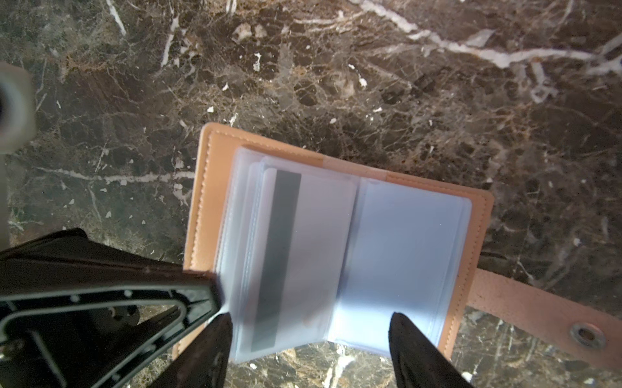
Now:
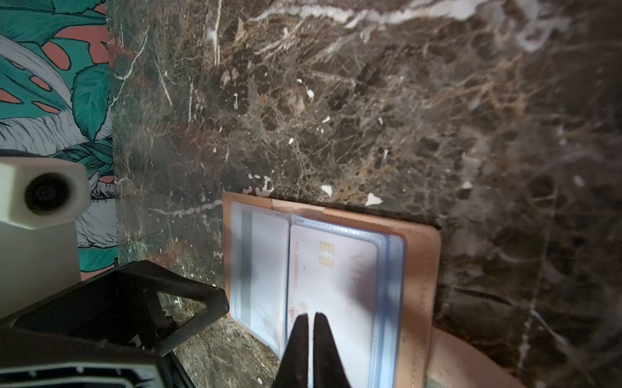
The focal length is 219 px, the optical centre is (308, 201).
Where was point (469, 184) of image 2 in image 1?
[491, 180]
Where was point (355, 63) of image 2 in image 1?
[414, 70]
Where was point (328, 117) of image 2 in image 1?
[380, 108]
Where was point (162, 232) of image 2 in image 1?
[73, 204]
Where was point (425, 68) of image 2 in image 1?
[471, 93]
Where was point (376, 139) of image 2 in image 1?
[424, 136]
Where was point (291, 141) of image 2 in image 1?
[333, 121]
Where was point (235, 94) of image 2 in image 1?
[257, 54]
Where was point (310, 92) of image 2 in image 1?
[363, 81]
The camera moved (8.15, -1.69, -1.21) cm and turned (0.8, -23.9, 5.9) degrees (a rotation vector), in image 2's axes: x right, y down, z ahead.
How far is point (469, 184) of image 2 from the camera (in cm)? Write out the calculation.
Same point in image 1: (491, 180)
Lens distortion: small
Without the rotation = (491, 180) rotated by (-0.8, 23.9, -5.9) degrees = (744, 130)
Disparity in x = 744 − 469 = 275 px
Pixels from centre = 744 − 308 = 436 px
Depth = (focal length × move right − pixels from centre × move ahead) ÷ disparity = (219 × 8.15 − 436 × (-1.21)) ÷ 275 = (1784.85 − (-527.56)) ÷ 275 = 2312.41 ÷ 275 = 8.4 cm
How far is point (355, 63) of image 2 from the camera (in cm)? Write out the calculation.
Same point in image 1: (414, 70)
Lens distortion: small, but non-square pixels can throw off triangulation
Depth by eye ≈ 11.0 cm
